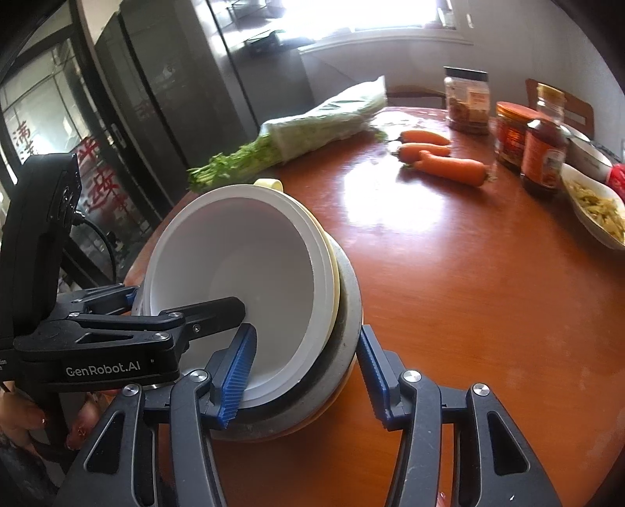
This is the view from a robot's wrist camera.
(1) Under 4 inches from the camera, the spot at pixel (512,220)? (yes/no)
Solution: no
(2) Estimate the real-world distance between the spot at pixel (423,456) and the spot at pixel (154,107). Measure in inches. Digits only.
Solution: 54.2
(3) the depth at the spot at pixel (154,107) in inches? Digits only.
Solution: 31.8
(4) Find the depth of the spot at pixel (213,424). Measure in inches. Digits only.
Solution: 2.4
(5) Quick one: the spot at pixel (423,456) or the spot at pixel (325,323), which is farther out from the camera?
Solution: spot at pixel (325,323)
(6) Distance of the spot at pixel (483,127) from camera < 30 inches? (yes/no)
Solution: yes
